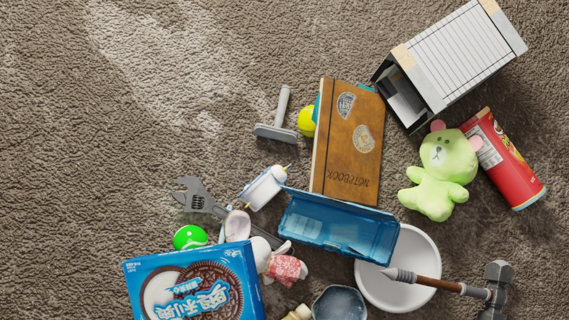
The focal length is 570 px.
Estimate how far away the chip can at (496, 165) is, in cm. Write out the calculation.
Edges: (470, 117), (532, 204)
Physical size parallel to the image plane: about 22.1 cm
Apparent size = sqrt((532 - 470)^2 + (204 - 117)^2) = 107 px
Depth = focal length * physical size / apparent size = 570 * 22.1 / 107 = 117.7 cm
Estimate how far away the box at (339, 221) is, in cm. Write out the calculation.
Edges: (284, 211), (396, 242)
Physical size parallel to the image plane: about 21.8 cm
Apparent size = sqrt((396 - 284)^2 + (242 - 211)^2) = 116 px
Depth = focal length * physical size / apparent size = 570 * 21.8 / 116 = 107.1 cm
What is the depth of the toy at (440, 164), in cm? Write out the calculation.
Edges: (459, 129), (423, 214)
Physical size parallel to the image plane: about 18.8 cm
Apparent size = sqrt((459 - 423)^2 + (214 - 129)^2) = 92 px
Depth = focal length * physical size / apparent size = 570 * 18.8 / 92 = 116.5 cm
